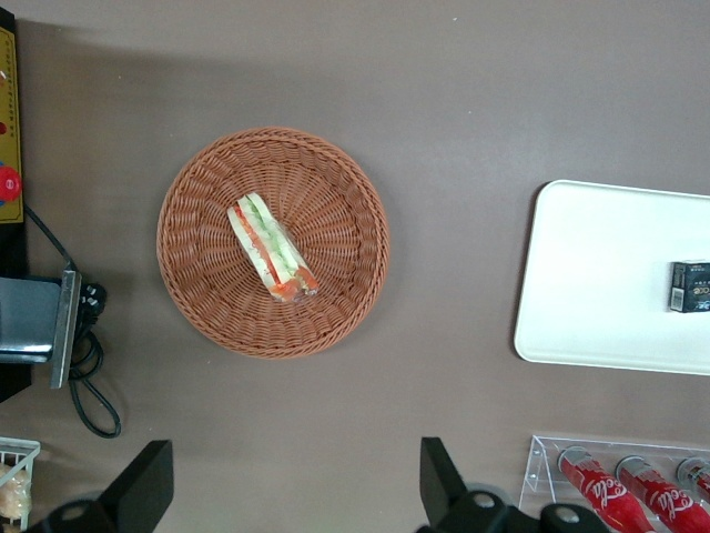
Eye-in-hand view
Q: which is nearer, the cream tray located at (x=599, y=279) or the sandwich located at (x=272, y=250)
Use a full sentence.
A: Between the cream tray located at (x=599, y=279) and the sandwich located at (x=272, y=250), the one that comes first in depth is the sandwich.
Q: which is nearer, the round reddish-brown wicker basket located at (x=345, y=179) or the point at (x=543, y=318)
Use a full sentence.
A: Between the round reddish-brown wicker basket located at (x=345, y=179) and the point at (x=543, y=318), the one that comes first in depth is the round reddish-brown wicker basket located at (x=345, y=179).
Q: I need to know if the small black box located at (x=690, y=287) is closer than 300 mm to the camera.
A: no
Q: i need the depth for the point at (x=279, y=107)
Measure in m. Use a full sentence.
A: The point at (x=279, y=107) appears at a camera distance of 0.569 m.
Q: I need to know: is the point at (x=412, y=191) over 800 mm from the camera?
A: no
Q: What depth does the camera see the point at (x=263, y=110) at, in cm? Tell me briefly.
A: The point at (x=263, y=110) sits 56.8 cm from the camera.
